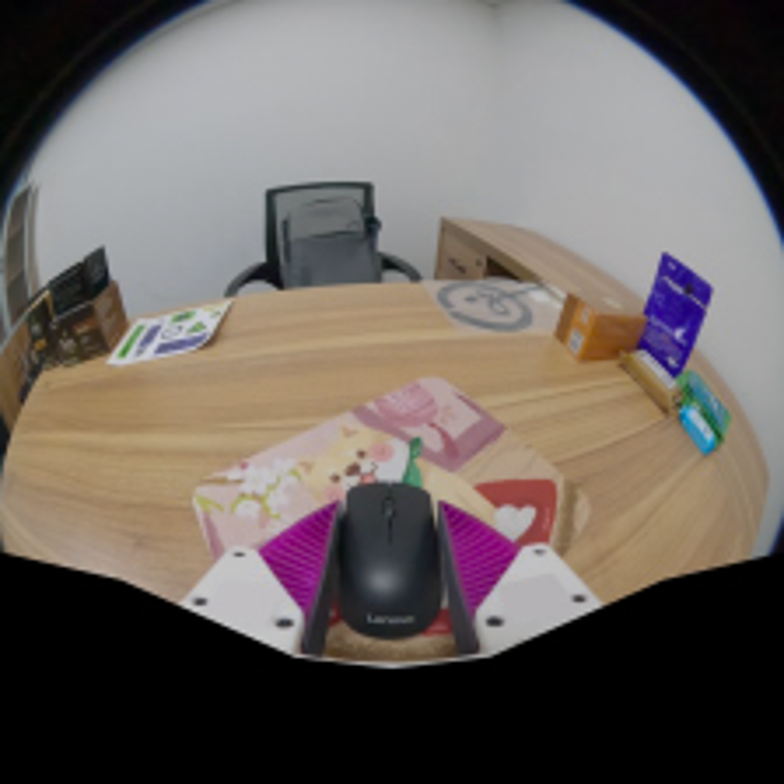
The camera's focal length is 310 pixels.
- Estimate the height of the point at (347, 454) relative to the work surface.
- Its height is 0 cm.
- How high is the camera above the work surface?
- It's 20 cm up.
